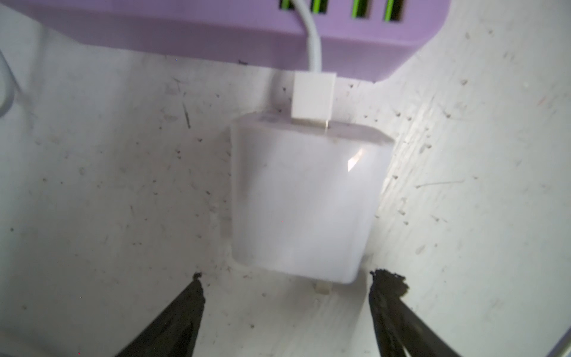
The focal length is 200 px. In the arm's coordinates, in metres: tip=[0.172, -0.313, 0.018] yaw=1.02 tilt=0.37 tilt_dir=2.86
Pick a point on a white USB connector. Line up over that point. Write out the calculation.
White USB connector: at (314, 95)
Going straight down, the gripper lands at: (284, 275)
Gap right in the image ≈ 0.013 m
Gap up in the image ≈ 0.077 m
Image right, in the arm's axes = (cos(yaw), sin(yaw)) = (cos(1.02), sin(1.02)) = (0.523, 0.852)
Image up, in the arm's axes = (-sin(yaw), cos(yaw)) = (-0.852, 0.523)
Move = gap right · image right + gap up · image up = 0.013 · (0.523, 0.852) + 0.077 · (-0.852, 0.523) = (-0.059, 0.051) m
Target = tip + move = (0.172, -0.313) + (-0.059, 0.051) = (0.113, -0.262) m
Length of the move = √((-0.059)² + 0.051²) = 0.078 m
Already lined up (within 0.02 m)? 0.078 ≥ 0.02, so no
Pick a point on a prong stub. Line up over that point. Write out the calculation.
Prong stub: at (323, 289)
Going straight down, the gripper lands at: (284, 275)
Gap right in the image ≈ 0.020 m
Gap up in the image ≈ -0.005 m
Image right, in the arm's axes = (cos(yaw), sin(yaw)) = (cos(1.02), sin(1.02)) = (0.523, 0.852)
Image up, in the arm's axes = (-sin(yaw), cos(yaw)) = (-0.852, 0.523)
Move = gap right · image right + gap up · image up = 0.020 · (0.523, 0.852) + (-0.005) · (-0.852, 0.523) = (0.015, 0.014) m
Target = tip + move = (0.172, -0.313) + (0.015, 0.014) = (0.187, -0.299) m
Length of the move = √(0.015² + 0.014²) = 0.021 m
Already lined up (within 0.02 m)? 0.021 ≥ 0.02, so no
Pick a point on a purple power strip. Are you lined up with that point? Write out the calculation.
Purple power strip: at (216, 30)
Going straight down, the gripper lands at: (284, 275)
Gap right in the image ≈ -0.020 m
Gap up in the image ≈ 0.098 m
Image right, in the arm's axes = (cos(yaw), sin(yaw)) = (cos(1.02), sin(1.02)) = (0.523, 0.852)
Image up, in the arm's axes = (-sin(yaw), cos(yaw)) = (-0.852, 0.523)
Move = gap right · image right + gap up · image up = -0.020 · (0.523, 0.852) + 0.098 · (-0.852, 0.523) = (-0.094, 0.034) m
Target = tip + move = (0.172, -0.313) + (-0.094, 0.034) = (0.078, -0.279) m
Length of the move = √((-0.094)² + 0.034²) = 0.100 m
Lined up (within 0.02 m)? 0.100 ≥ 0.02, so no
